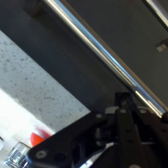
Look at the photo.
Along the camera's viewing axis, point <121, 138> is 8.9 cm out.
For point <42, 103> versus point <143, 79>, closer to the camera is point <42, 103>.
The bar handle @ <108, 57> is at a depth of 13.3 cm.
Measured from the camera, point <146, 97> is 14.7 cm away.
In camera coordinates, point <148, 94> has a depth of 14.6 cm.
The range from the camera to point <143, 66> is 24.4 cm.
The photo places point <28, 70> at a depth of 14.0 cm.
